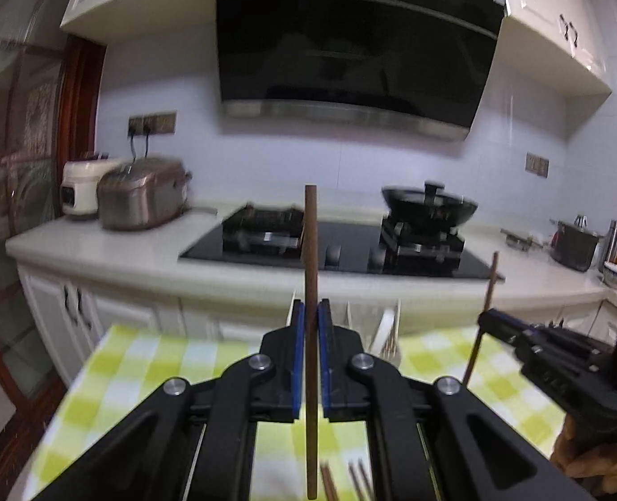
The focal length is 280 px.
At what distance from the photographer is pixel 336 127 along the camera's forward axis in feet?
3.122

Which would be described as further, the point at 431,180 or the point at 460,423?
the point at 431,180

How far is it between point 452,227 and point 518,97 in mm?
855

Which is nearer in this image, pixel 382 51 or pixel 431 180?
pixel 382 51

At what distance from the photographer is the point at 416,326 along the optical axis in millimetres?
540

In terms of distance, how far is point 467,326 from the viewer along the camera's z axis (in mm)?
546

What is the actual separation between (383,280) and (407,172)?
622 millimetres

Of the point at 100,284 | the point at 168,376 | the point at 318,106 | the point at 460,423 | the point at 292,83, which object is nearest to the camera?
the point at 460,423

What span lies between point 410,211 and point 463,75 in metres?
0.533

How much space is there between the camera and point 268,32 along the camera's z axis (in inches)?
24.86

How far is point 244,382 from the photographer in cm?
6.7

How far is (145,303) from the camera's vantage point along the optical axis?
0.562 meters

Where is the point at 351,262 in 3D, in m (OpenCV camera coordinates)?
(0.098, 0.027, 0.623)

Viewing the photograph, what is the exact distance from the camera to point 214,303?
546mm

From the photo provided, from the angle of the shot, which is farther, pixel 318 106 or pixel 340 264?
pixel 318 106

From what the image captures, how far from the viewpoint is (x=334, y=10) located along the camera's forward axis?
567 mm

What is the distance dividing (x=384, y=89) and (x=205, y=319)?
848mm

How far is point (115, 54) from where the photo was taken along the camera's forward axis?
0.813 metres

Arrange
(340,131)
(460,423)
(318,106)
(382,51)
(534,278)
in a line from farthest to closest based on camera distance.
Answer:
(340,131)
(318,106)
(382,51)
(534,278)
(460,423)

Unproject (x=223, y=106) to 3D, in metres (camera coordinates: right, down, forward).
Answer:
(-0.299, -0.502, 0.836)

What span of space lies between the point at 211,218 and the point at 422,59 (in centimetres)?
89.0

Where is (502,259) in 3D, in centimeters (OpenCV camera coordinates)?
(62.1, 3.5, 72.3)

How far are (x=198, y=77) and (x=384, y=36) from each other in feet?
2.385
